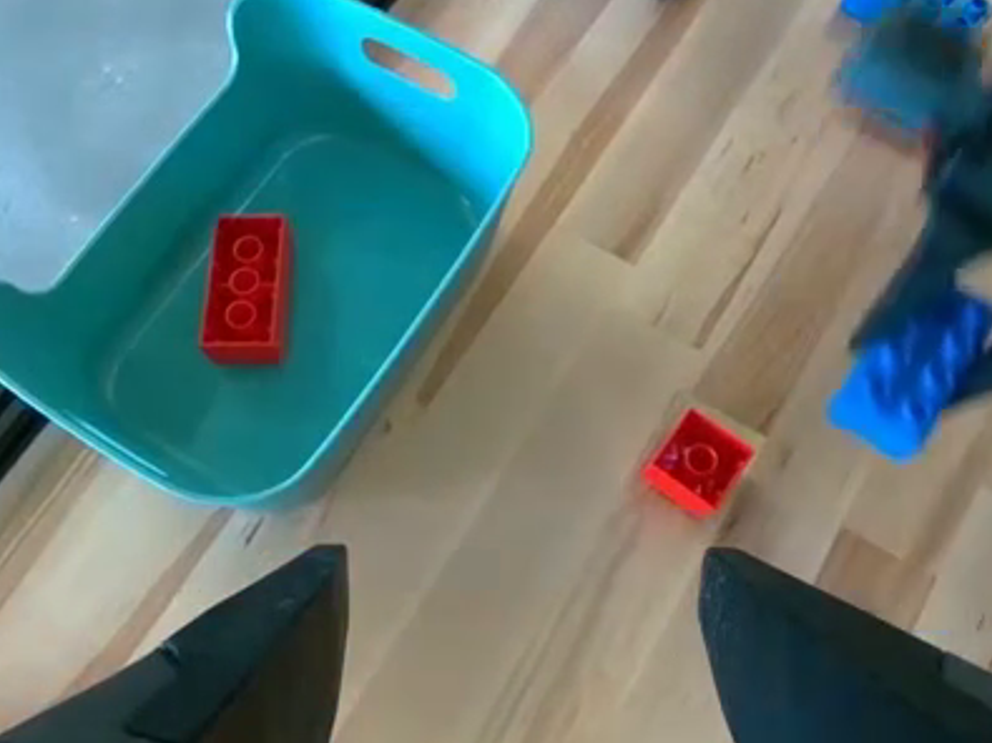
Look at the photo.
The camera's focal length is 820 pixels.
1. For someone behind the camera facing the same way, is the red block at <249, 252> on their left-hand side?
Yes
2. If the wrist turned the camera away from the teal bin at <345, 149>, would it be turning left or right?
Right
3. On which side should I place a label so it stays clear of the teal bin at <345, 149>, left or right?
Right
